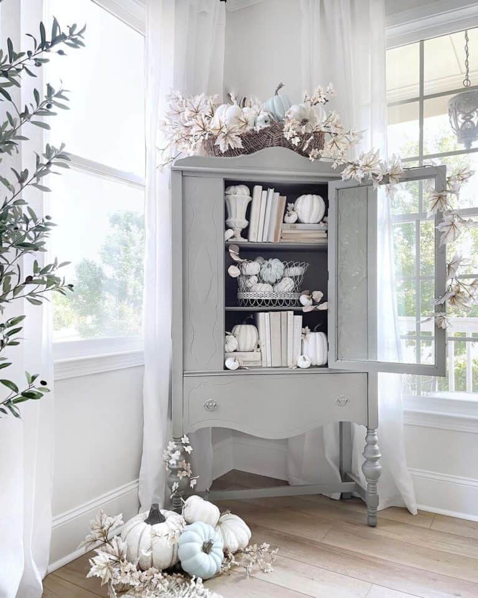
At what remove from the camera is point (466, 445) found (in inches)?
87.4

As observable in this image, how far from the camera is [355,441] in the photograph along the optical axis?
2393 millimetres

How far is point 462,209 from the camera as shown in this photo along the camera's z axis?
7.51 feet

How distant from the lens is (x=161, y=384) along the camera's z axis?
2160 millimetres

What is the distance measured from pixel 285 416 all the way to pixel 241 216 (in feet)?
2.95

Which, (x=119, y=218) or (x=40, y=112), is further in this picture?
(x=119, y=218)

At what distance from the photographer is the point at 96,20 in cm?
202

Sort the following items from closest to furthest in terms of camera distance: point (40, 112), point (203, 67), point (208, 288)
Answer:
point (40, 112) < point (208, 288) < point (203, 67)

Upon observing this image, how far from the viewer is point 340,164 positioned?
206 cm

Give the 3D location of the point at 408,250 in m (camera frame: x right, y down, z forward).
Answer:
(0.76, -0.22, 2.07)

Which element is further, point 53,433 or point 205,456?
point 205,456

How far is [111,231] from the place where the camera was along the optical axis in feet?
6.82

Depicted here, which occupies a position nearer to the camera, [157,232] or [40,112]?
[40,112]

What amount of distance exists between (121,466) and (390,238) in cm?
160

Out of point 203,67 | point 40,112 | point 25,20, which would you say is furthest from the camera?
point 203,67

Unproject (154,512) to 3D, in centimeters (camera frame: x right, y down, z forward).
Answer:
(-31, 78, 170)

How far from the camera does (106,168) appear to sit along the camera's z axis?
6.66 ft

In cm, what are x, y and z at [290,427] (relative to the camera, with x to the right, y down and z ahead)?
(23, 56, 203)

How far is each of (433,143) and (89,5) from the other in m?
1.73

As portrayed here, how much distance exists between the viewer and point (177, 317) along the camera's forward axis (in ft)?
6.37

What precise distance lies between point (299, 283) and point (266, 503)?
3.74 ft

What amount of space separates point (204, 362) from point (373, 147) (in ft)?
4.10

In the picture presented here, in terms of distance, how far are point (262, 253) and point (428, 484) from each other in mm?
1411
